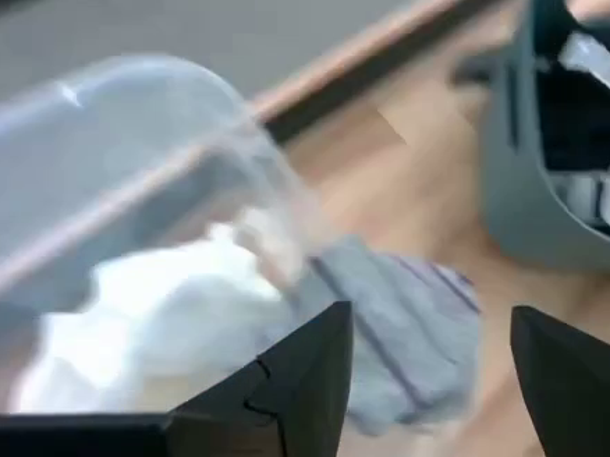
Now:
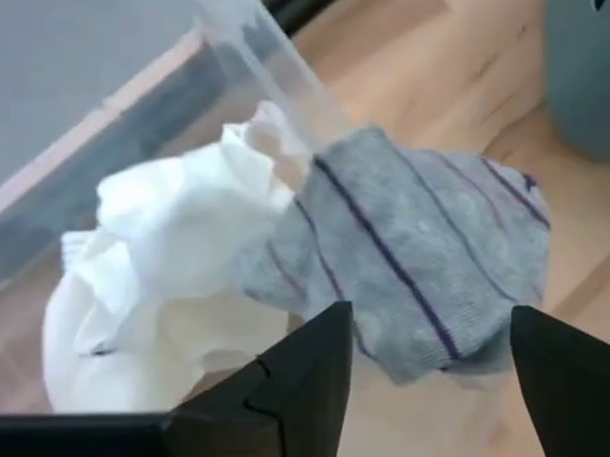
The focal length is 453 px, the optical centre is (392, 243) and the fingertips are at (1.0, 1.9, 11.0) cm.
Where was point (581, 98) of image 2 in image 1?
[506, 215]
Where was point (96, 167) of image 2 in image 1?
[88, 255]
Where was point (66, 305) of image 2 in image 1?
[37, 382]
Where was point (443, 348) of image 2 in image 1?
[407, 399]
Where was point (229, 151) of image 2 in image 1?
[222, 244]
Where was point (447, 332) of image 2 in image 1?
[411, 386]
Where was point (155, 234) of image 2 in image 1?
[150, 314]
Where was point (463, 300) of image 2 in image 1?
[421, 362]
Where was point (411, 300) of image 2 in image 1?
[381, 363]
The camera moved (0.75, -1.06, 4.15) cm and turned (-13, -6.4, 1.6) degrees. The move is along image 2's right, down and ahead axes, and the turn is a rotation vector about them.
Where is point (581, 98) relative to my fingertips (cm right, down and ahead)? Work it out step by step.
Match in image 1: (506, 215)
Lens distortion: small, but the point shifts too little to triangulate reliably
Depth by eye ~ 22.8 cm
Right of the camera = (x - centre x) * depth / focal length = (581 - 392) * 22.8 / 453 = 9.5 cm
Down from the camera = (y - centre y) * depth / focal length = (98 - 243) * 22.8 / 453 = -7.3 cm
From the fingertips = (right, down, depth) - fingertips = (9.5, -7.3, 22.8) - (1.0, 1.9, 11.0) = (8.5, -9.2, 11.8) cm
If I closed now, would that point be between the fingertips? no
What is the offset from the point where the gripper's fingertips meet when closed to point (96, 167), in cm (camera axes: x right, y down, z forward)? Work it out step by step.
Match in image 1: (88, 255)
Lens distortion: small
Corrected for the turn = (88, 255) rotated by (13, 6.4, -1.6) degrees = (151, 161)
Disparity in x = 151 - 96 = 55 px
Pixels from centre = 151 - 392 = -241 px
Depth = (focal length * move right - pixels from centre * move ahead) / disparity = (453 * 0.75 - (-241) * 4.15) / 55 = (339.75 - (-1000.15)) / 55 = 1339.9 / 55 = 24.4 cm
Right of the camera ~ -16.1 cm
Down from the camera ~ -4.1 cm
From the fingertips = (right, down, depth) - fingertips = (-16.1, -4.1, 24.4) - (1.0, 1.9, 11.0) = (-17.1, -6.0, 13.4) cm
If I closed now, would that point be between the fingertips? no
